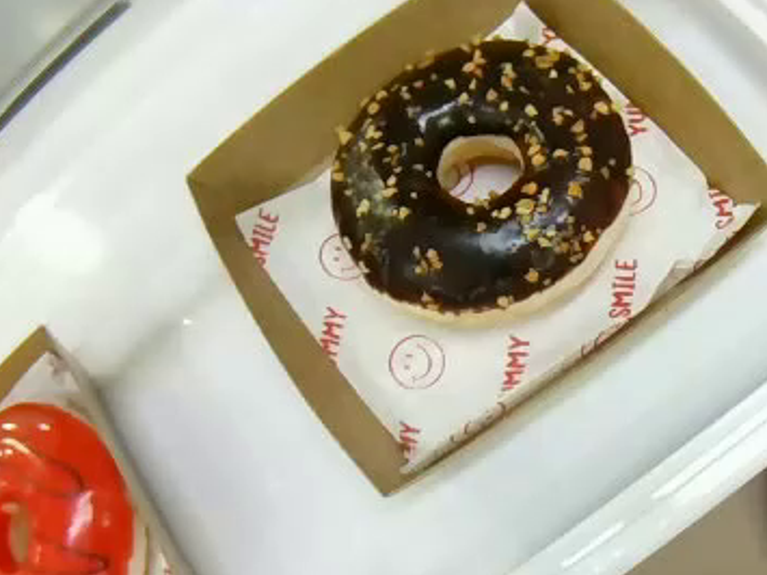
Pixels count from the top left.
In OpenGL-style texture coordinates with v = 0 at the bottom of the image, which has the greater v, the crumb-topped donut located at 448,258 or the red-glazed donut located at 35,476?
The crumb-topped donut.

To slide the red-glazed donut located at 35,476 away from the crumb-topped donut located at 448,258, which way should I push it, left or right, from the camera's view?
Left.

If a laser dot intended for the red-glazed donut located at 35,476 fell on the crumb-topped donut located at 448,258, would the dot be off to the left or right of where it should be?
Right.

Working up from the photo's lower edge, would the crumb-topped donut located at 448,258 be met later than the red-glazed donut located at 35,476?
Yes.

